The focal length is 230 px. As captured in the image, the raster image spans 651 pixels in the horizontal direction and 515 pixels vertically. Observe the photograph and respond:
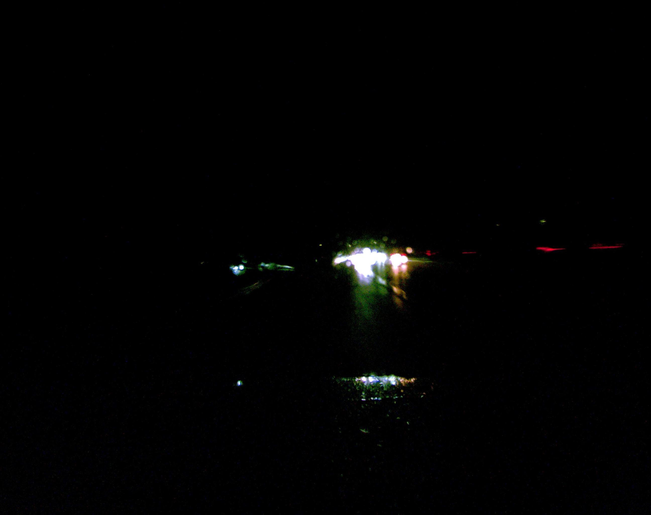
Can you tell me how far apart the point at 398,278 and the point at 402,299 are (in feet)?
23.9

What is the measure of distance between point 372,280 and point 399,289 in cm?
433

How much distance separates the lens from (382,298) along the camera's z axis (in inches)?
344

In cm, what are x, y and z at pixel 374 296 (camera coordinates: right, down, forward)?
(192, 147, 927)

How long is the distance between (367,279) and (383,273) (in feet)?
15.7

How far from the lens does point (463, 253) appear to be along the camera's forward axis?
31.2 m

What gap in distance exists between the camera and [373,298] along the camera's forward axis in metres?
8.91

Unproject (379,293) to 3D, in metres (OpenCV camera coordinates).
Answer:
(2.34, 1.45, 10.08)

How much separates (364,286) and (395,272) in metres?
9.05

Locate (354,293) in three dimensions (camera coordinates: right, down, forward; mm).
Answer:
(1271, 1513, 10465)

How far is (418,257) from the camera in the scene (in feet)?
155

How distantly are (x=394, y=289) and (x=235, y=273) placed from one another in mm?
32918

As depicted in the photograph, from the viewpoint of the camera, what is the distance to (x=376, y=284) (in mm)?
12992

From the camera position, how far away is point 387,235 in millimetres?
2948

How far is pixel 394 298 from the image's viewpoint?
8.73 m

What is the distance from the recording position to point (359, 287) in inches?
483

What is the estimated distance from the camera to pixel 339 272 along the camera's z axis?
24.1 m
